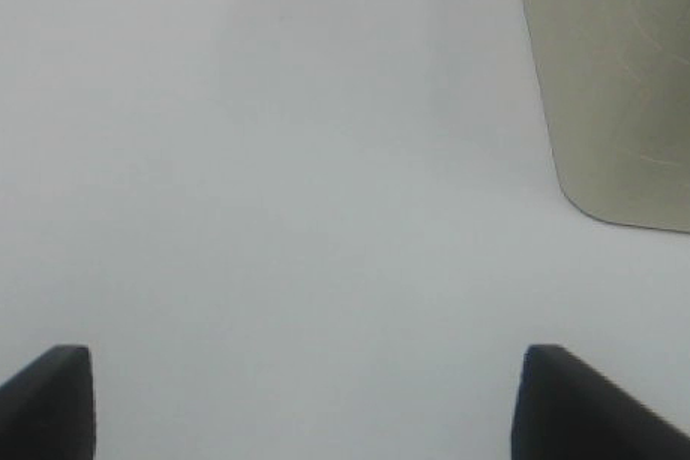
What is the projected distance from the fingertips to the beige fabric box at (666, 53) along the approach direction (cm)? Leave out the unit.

21.9

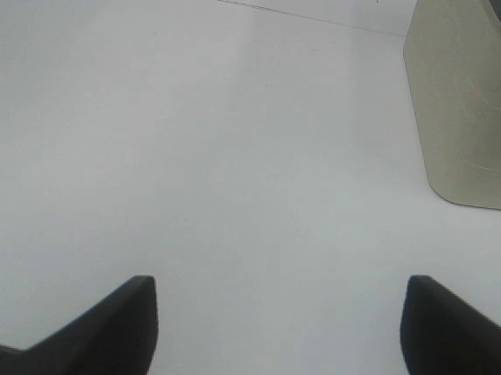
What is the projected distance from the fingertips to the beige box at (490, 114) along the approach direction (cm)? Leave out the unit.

22.2

